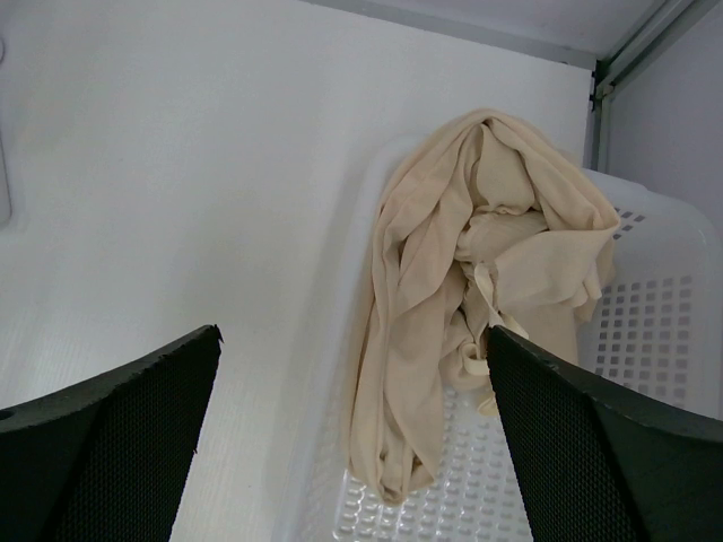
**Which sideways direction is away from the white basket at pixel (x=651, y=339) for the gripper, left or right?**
Left

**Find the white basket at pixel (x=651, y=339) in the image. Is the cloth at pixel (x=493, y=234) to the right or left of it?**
Left

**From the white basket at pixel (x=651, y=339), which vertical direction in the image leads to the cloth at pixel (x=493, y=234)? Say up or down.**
Up

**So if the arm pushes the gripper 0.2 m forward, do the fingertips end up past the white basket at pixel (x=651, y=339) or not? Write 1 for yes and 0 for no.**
1

